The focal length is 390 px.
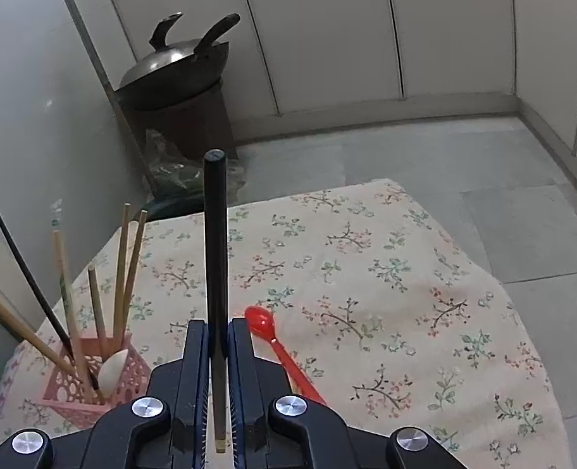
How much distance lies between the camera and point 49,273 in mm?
682

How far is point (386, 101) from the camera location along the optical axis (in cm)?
115.7

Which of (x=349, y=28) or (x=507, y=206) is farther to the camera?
(x=349, y=28)

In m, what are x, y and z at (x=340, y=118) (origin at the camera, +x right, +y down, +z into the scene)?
(0.175, -0.368, 1.206)

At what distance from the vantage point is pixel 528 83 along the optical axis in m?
0.965

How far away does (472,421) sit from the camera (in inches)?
11.16

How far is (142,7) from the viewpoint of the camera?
95.8 centimetres

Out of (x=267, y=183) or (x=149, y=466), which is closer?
(x=149, y=466)

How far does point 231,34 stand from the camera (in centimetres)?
102.7

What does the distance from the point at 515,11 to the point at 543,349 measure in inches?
36.87

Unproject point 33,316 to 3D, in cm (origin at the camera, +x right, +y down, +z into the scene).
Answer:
(-38.7, 13.1, 49.8)

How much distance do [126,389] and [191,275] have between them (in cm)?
20.7

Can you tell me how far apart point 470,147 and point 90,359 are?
1.091 metres

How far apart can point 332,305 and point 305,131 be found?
0.939m

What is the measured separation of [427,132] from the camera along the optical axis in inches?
44.72

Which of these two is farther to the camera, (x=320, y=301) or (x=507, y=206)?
(x=507, y=206)

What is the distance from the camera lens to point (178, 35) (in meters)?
1.019
